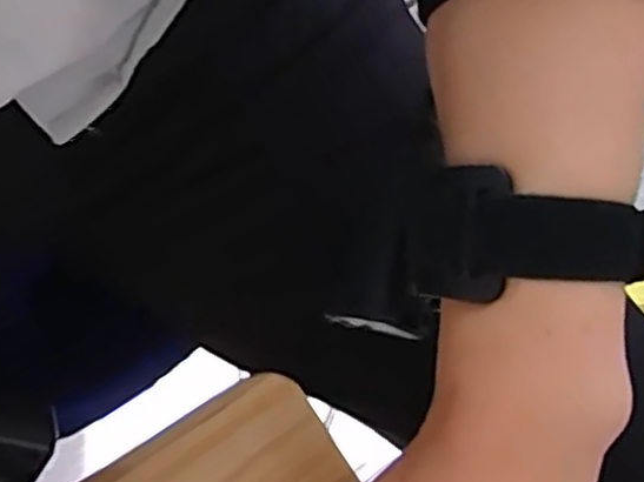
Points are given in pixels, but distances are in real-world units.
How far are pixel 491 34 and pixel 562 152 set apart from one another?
0.036 metres

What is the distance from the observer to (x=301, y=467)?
0.292 m

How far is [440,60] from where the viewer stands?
8.64 inches

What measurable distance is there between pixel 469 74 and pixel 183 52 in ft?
0.541

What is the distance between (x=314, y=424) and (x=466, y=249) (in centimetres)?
12.0

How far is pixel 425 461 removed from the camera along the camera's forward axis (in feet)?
0.691

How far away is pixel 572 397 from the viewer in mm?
200

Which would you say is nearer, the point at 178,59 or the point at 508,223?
the point at 508,223

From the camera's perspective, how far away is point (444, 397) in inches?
8.32

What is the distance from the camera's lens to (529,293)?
19.8 cm

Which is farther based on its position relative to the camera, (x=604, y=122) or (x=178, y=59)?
(x=178, y=59)

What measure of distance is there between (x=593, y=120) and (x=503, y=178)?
0.030 meters

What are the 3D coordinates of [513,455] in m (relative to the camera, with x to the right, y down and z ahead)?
(0.049, 0.055, 0.199)

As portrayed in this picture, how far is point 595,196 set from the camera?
0.201 m

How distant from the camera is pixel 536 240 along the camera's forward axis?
7.83 inches

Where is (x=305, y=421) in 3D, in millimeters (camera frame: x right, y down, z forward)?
(-5, 66, 299)

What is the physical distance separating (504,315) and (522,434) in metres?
0.031

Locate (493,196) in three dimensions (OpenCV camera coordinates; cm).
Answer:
(4.5, -1.1, 20.3)

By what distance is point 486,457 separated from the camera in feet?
0.656

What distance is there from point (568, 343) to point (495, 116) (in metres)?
0.062
